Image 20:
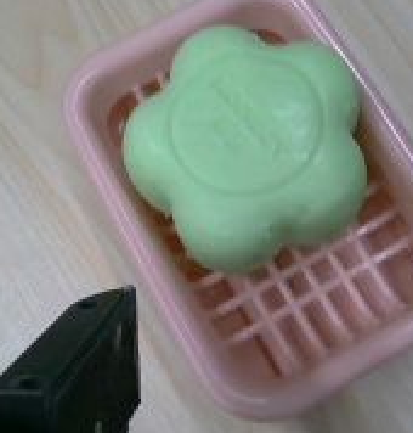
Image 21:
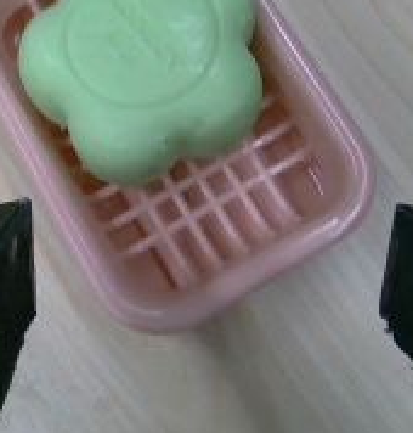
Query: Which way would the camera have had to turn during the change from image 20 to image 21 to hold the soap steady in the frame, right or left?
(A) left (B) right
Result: (A)
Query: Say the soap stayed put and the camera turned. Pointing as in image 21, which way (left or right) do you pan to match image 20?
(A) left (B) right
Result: (A)
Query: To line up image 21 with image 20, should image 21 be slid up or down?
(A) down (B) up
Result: (A)
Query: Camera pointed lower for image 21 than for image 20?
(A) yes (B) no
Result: (A)
